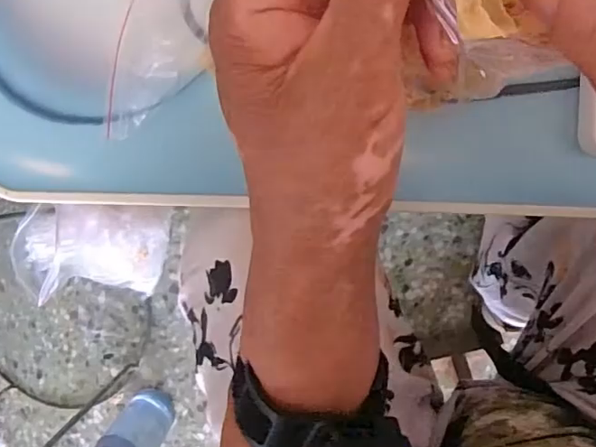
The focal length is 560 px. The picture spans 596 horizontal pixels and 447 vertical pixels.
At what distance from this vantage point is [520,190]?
11.31 inches

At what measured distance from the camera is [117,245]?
2.174 feet

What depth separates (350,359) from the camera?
0.717 ft

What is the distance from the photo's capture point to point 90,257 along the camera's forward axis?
63.6cm
